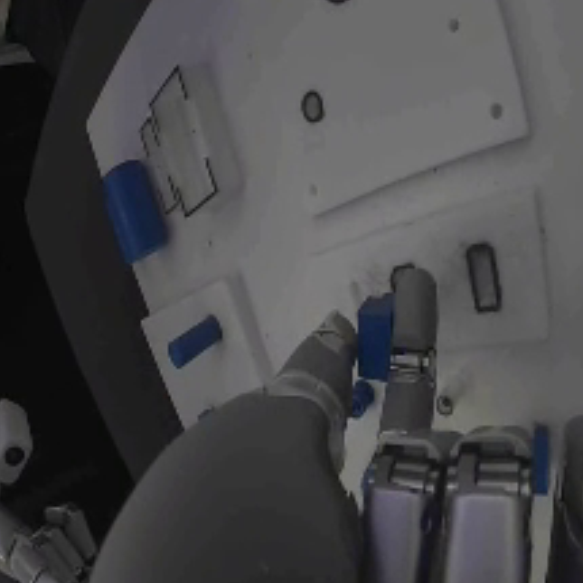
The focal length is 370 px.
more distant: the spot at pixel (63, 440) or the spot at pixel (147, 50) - the spot at pixel (63, 440)
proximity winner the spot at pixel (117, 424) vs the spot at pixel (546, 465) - the spot at pixel (546, 465)
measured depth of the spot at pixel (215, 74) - 0.218 m
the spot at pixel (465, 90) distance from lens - 0.129 m
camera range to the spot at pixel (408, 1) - 0.133 m
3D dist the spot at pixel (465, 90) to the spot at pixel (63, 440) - 1.188 m
